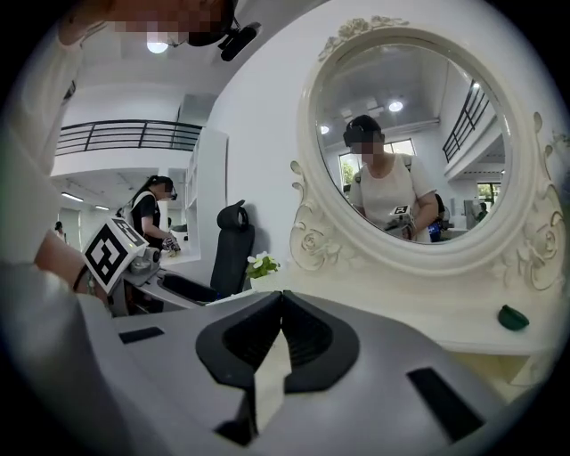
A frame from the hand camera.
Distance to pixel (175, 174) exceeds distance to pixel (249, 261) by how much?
217.5 cm
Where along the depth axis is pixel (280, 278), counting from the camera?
37.2 cm
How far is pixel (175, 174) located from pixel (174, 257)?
274.5 cm
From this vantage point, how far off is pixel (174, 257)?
96.4 cm
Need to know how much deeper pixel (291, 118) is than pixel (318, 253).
15.2 cm
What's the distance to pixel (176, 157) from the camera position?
239.2 cm
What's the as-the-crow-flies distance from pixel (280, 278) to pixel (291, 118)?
61.1 cm
